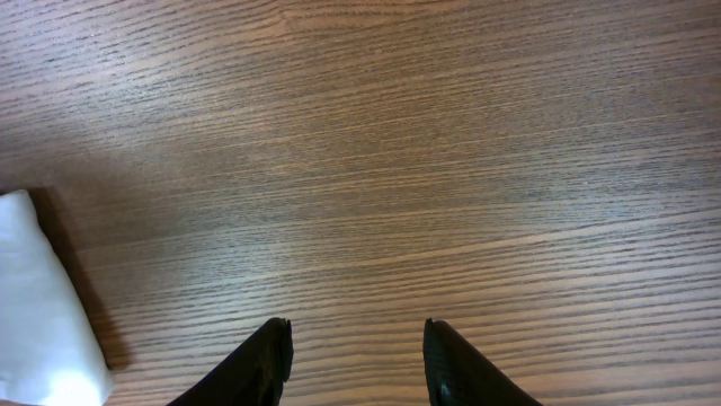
Prompt: Would you say the shirt at <33, 305> is left or right of the gripper?
Response: left

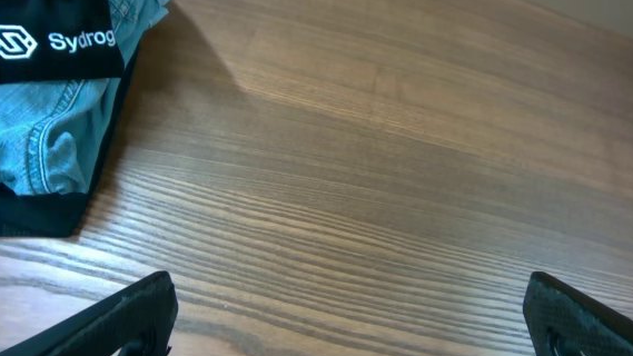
Prompt: Would you say the white logo at <55, 42> is left or right of the gripper?
Response: left

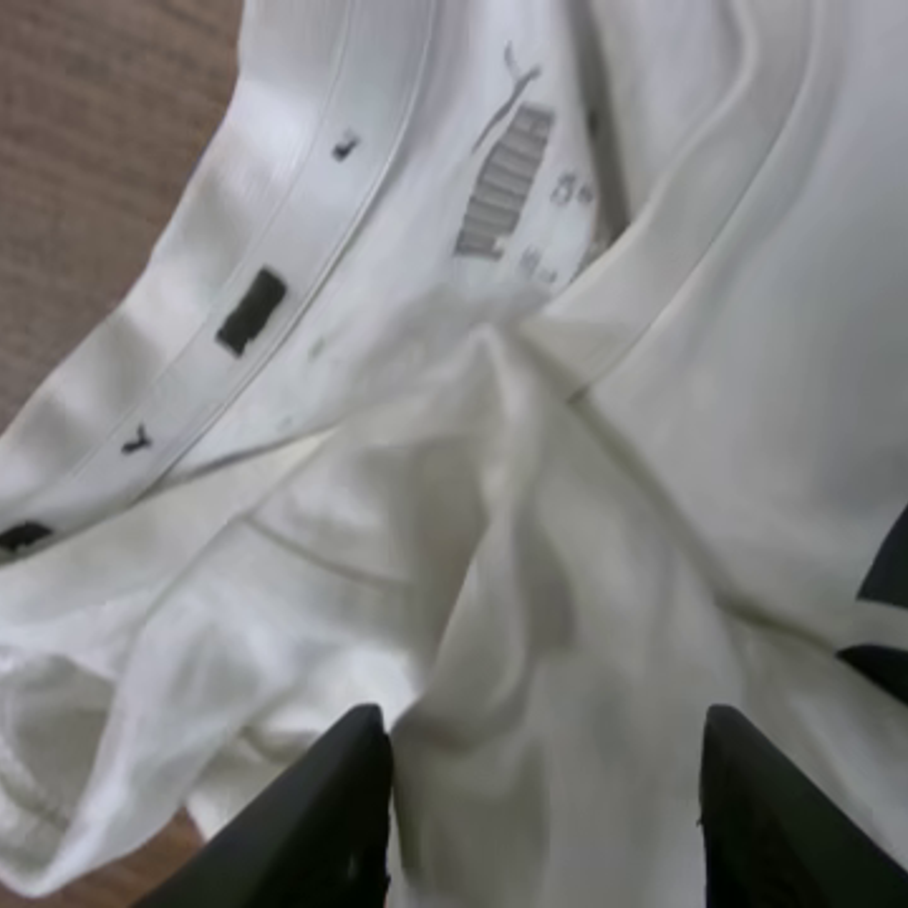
Prompt: Would you say the collar at <286, 278> is left or right of the gripper?
Response: left

